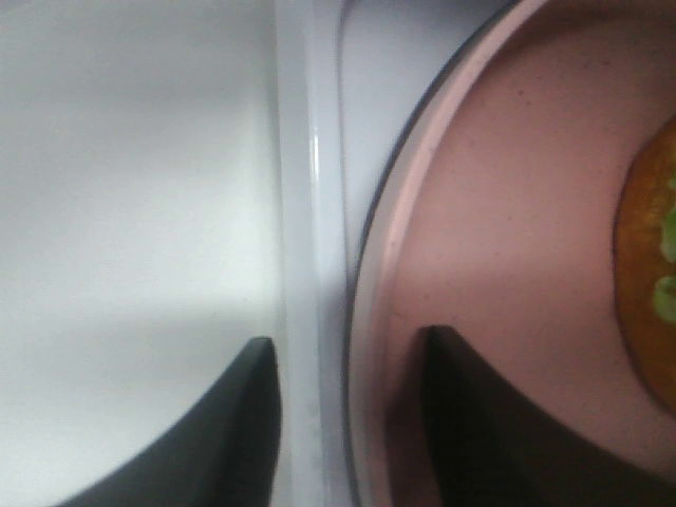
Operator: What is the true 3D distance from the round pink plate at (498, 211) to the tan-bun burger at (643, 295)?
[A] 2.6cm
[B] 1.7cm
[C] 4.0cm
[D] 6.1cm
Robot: C
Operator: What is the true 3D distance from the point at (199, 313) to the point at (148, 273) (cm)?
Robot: 1.9cm
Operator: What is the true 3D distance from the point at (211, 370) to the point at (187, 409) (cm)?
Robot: 1.3cm
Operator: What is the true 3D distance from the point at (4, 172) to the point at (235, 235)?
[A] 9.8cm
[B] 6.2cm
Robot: B
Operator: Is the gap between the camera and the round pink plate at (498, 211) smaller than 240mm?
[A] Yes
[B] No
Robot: A
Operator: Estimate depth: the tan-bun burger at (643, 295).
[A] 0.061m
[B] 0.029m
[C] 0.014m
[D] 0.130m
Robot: D
